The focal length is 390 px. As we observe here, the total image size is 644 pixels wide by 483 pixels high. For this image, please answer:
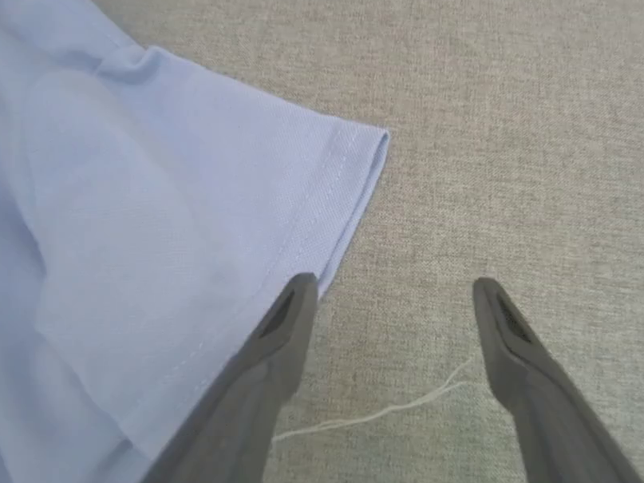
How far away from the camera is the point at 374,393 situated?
0.429 feet

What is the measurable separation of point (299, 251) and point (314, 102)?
64 millimetres

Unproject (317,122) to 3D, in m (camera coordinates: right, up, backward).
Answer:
(-0.001, 0.046, -0.156)

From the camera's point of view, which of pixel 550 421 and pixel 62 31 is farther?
pixel 62 31

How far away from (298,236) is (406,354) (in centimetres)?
5.6

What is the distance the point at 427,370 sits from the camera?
130mm

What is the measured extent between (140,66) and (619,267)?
201 millimetres

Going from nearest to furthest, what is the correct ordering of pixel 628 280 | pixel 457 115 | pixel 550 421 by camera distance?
pixel 550 421 → pixel 628 280 → pixel 457 115

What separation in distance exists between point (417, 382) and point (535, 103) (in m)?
0.12

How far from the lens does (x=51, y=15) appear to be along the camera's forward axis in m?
0.17

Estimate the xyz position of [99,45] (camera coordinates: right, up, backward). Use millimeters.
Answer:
(-89, 79, -171)

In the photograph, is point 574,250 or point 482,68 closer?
point 574,250

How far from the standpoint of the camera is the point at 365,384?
13.2cm

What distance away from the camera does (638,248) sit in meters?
0.13

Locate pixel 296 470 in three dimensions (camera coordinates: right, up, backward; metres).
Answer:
(-0.008, -0.075, -0.129)

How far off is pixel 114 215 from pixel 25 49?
87 millimetres

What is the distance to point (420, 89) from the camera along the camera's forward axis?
0.524 ft

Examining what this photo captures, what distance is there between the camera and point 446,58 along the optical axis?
0.16 metres

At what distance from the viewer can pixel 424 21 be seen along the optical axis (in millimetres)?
171

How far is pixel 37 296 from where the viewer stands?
0.15 m

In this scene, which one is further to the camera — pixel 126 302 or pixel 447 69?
pixel 447 69

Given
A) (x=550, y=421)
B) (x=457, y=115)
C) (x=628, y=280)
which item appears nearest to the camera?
(x=550, y=421)

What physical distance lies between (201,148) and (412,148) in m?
0.08
